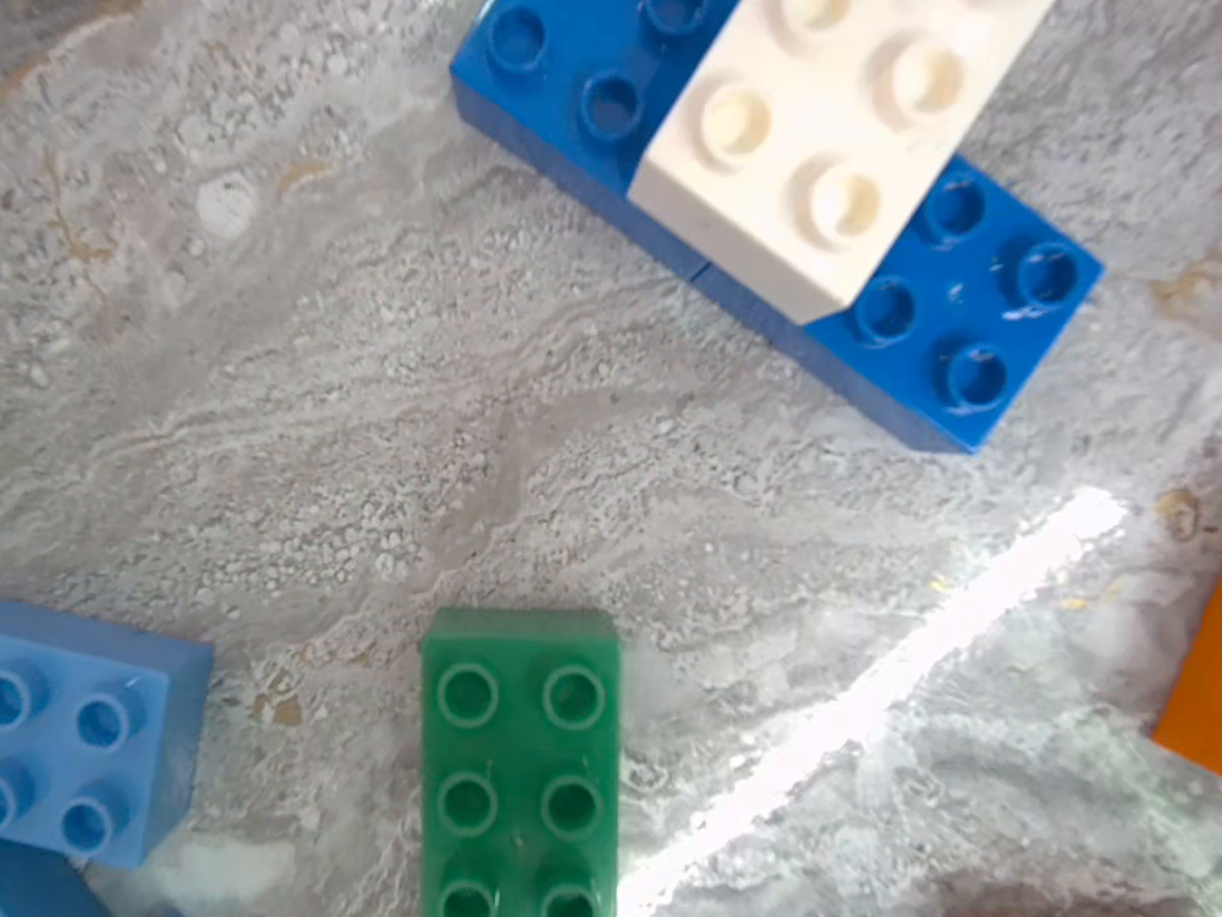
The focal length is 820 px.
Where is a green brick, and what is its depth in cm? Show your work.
Location: (519, 710)
Opposite edges: (422, 827), (616, 827)
Size in the image = 616 - 422 = 194 px
Actual size ≈ 3.1 cm
Distance = focal length · actual size / size in the image = 820 · 3.1 / 194 = 13.1 cm
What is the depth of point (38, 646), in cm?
13.3
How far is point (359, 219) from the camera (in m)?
0.143
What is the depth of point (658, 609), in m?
0.147
